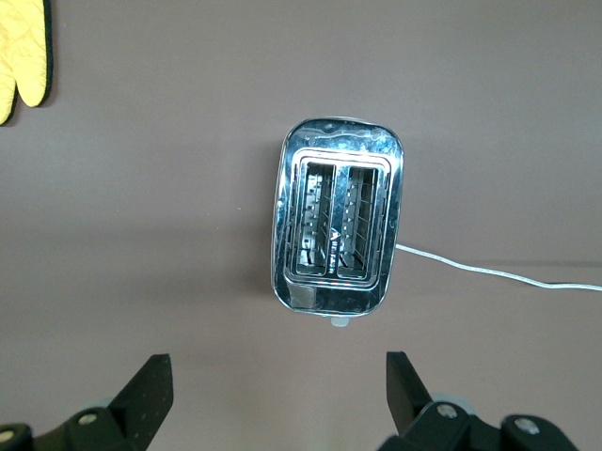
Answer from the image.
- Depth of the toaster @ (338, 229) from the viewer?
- 45 cm.
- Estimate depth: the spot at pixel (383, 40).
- 59 cm.
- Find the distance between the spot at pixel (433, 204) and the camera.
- 63 cm.
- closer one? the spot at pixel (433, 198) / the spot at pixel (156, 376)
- The spot at pixel (156, 376).
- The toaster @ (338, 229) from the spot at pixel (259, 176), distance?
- 22 cm.
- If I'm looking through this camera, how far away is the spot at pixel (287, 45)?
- 59 cm.
